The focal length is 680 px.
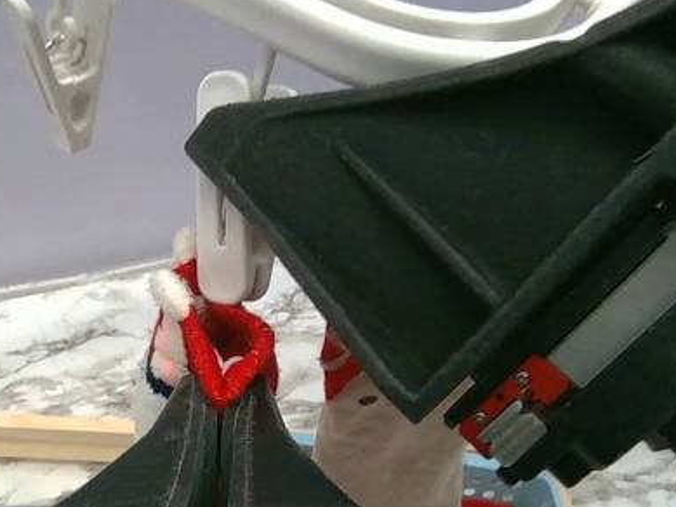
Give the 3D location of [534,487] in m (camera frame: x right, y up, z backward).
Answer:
(0.141, -0.170, -0.499)

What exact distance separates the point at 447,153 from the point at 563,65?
2.3 cm

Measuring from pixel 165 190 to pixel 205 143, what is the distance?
0.561m

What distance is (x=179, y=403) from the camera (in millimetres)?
116

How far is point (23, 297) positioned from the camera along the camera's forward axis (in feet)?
2.083

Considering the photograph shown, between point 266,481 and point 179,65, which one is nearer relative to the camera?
point 266,481

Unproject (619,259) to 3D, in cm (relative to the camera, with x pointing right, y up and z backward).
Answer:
(4.2, -0.1, -10.9)

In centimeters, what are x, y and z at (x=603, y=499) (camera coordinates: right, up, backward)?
(22.9, -21.4, -60.2)

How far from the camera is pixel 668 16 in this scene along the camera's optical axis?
0.347 feet

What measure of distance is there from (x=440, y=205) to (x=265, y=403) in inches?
1.84

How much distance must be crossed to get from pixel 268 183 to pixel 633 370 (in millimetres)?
75

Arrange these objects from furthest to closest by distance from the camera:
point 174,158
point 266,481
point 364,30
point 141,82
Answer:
point 174,158 > point 141,82 > point 364,30 > point 266,481

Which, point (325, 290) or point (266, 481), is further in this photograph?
point (325, 290)

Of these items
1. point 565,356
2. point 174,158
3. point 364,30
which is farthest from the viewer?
point 174,158

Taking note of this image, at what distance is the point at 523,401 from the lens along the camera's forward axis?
0.112 m

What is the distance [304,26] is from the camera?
138mm

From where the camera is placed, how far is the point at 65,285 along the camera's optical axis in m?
0.661

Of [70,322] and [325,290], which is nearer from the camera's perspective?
[325,290]

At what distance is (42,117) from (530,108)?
0.535m

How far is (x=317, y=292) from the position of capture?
128 millimetres

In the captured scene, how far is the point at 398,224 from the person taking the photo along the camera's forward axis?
0.127m

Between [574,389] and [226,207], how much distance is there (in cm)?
8.1

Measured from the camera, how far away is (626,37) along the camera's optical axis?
0.108 metres
